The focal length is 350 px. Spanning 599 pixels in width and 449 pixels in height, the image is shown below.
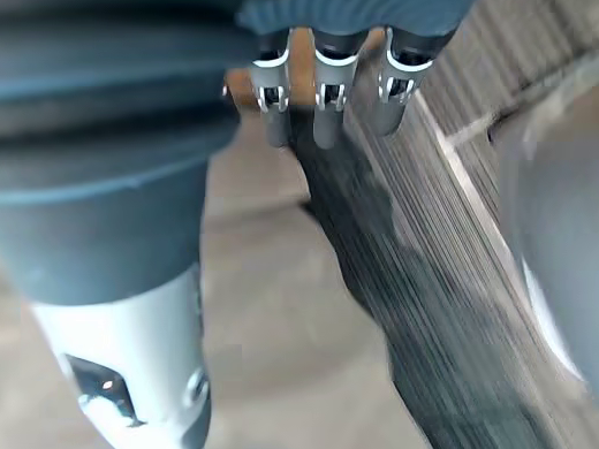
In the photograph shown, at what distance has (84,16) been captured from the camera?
0.140ft

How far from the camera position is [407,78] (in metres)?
0.131

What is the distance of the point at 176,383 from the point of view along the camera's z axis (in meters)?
0.082

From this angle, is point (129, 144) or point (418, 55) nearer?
point (129, 144)

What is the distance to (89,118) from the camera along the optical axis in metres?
0.049

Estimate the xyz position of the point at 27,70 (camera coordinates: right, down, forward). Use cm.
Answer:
(-3.3, -1.9, 4.3)

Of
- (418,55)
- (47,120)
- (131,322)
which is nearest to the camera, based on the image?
(47,120)

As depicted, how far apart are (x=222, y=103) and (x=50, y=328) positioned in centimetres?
5.7

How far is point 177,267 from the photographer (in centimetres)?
7.2

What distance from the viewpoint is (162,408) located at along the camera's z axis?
8.2 cm

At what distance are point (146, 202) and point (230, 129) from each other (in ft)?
0.065

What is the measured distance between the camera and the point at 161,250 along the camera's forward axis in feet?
0.220

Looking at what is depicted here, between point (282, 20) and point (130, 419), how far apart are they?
94mm

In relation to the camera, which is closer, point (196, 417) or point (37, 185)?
point (37, 185)

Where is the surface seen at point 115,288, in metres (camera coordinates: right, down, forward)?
(-0.034, 0.012, 0.065)

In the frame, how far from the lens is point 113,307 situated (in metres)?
0.067

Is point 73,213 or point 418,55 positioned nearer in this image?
point 73,213

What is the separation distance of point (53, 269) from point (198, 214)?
26 millimetres

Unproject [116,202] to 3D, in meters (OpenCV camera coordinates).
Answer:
(-0.030, -0.004, 0.058)

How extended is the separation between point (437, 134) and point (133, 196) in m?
0.630

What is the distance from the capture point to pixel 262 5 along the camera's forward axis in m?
0.065

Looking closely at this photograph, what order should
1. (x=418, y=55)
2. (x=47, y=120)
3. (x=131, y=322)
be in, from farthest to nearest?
(x=418, y=55) → (x=131, y=322) → (x=47, y=120)
